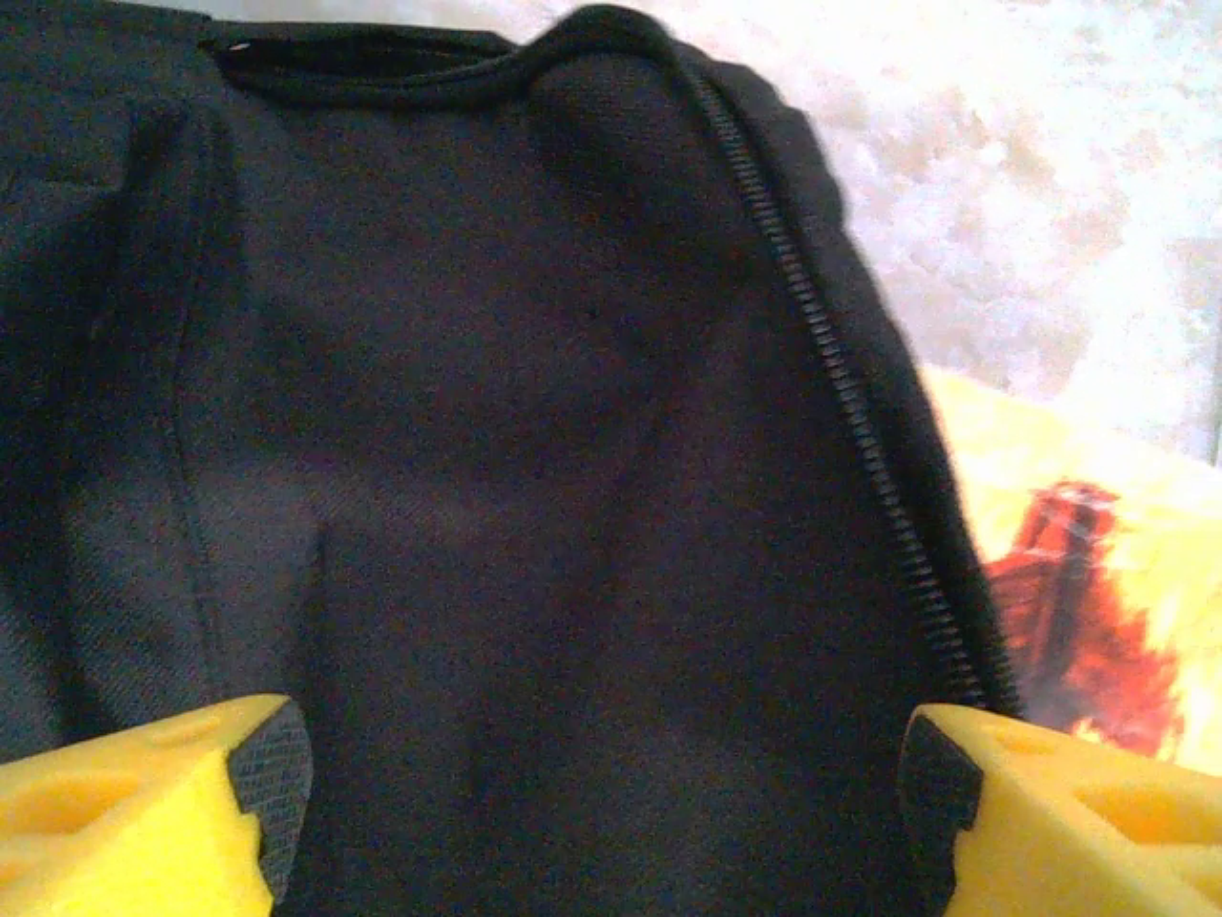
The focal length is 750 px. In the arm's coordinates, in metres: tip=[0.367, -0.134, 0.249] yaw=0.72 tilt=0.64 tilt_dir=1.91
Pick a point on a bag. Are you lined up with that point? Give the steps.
Bag: pixel (464, 402)
Spot straight below the gripper: (481, 639)
Offset right in the picture ≈ -0.007 m
Offset up in the picture ≈ 0.074 m
Picture right, in the arm's axes = (cos(yaw), sin(yaw)) = (cos(0.72), sin(0.72)) = (0.752, 0.659)
Picture up, in the arm's axes = (-sin(yaw), cos(yaw)) = (-0.659, 0.752)
Move = offset right · picture right + offset up · picture up = -0.007 · (0.752, 0.659) + 0.074 · (-0.659, 0.752) = (-0.054, 0.051) m
Goal = tip + move = (0.367, -0.134) + (-0.054, 0.051) = (0.313, -0.083) m
Length of the move = √((-0.054)² + 0.051²) = 0.074 m
Lined up (within 0.02 m)? 0.074 ≥ 0.02, so no
